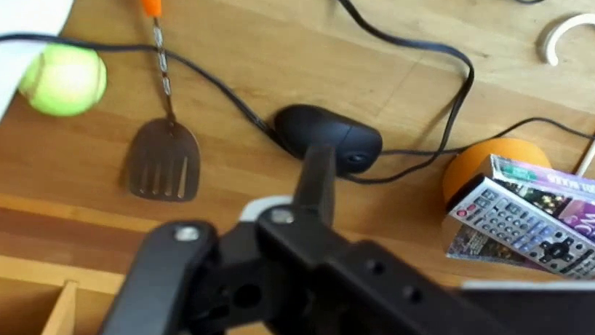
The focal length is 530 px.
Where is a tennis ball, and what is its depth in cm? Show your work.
Location: (63, 81)
Endpoints: (56, 117), (70, 46)
Size in pixels = √((70 - 56)² + (117 - 46)²) = 72 px
Actual size ≈ 5.9 cm
Depth = focal length × actual size / size in pixels = 530 × 5.9 / 72 = 43.4 cm
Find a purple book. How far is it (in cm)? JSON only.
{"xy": [592, 221], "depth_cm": 51.6}
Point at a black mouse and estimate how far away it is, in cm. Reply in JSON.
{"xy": [326, 132], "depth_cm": 49.9}
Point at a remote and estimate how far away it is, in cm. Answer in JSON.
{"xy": [537, 229], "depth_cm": 48.7}
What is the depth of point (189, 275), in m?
0.10
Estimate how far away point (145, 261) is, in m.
0.10
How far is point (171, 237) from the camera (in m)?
0.10
